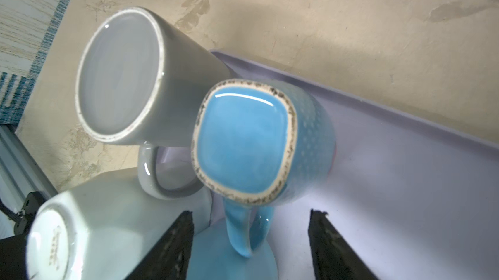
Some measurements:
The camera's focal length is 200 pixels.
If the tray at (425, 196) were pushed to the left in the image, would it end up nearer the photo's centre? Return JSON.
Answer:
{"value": "yes"}
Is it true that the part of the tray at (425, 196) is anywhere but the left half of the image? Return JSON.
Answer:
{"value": "yes"}
